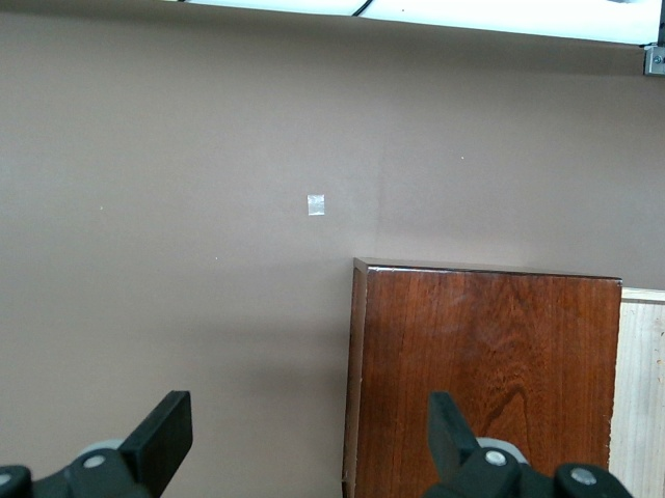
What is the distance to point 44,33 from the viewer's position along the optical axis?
579 mm

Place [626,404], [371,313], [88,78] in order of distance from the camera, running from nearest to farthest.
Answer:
[371,313]
[626,404]
[88,78]

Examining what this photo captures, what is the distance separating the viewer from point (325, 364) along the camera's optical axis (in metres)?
0.599

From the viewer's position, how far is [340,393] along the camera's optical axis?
1.967 feet

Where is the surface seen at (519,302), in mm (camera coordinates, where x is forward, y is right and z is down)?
(392, 179, 48)

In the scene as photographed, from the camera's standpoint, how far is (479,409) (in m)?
0.392

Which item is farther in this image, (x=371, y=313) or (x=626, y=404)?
(x=626, y=404)

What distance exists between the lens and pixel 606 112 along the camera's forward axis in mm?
611

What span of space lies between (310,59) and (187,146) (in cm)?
22.2

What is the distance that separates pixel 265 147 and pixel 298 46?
0.159 meters

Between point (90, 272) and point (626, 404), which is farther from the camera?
point (90, 272)

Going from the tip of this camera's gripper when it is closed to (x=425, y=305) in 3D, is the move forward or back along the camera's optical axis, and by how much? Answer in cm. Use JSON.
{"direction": "forward", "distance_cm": 22.4}

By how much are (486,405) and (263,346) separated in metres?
0.326

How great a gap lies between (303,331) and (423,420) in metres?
0.250

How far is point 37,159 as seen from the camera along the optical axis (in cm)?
58.2

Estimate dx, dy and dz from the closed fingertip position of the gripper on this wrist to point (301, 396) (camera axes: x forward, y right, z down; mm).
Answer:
(433, -40, 151)

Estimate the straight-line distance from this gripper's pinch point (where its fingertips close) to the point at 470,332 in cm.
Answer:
26.7

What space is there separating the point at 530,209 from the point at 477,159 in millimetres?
111

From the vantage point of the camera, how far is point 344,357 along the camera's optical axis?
0.600 m

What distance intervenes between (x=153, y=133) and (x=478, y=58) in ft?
1.629

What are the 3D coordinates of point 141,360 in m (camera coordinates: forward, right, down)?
(0.590, -0.286, 0.158)

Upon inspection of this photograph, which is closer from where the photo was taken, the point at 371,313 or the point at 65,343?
the point at 371,313

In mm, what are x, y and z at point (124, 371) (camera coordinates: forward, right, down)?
(589, -312, 175)

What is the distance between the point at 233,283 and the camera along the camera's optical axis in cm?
59.3

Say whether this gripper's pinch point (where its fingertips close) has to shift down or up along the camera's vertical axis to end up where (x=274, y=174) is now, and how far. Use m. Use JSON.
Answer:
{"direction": "up", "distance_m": 0.178}

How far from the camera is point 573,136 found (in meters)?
0.609

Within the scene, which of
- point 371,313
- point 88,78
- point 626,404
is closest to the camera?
point 371,313
